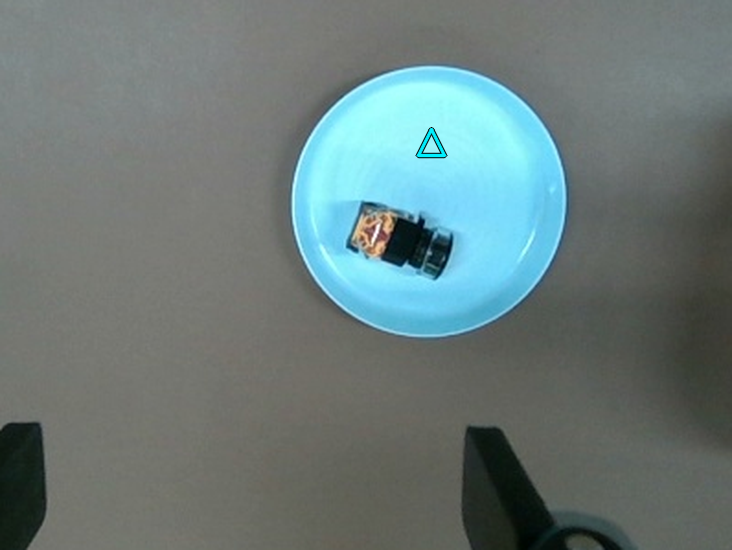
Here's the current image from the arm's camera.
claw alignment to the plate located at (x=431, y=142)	Right: 10.2 centimeters, up: 7.0 centimeters.
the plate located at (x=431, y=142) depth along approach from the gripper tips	33.7 centimeters.
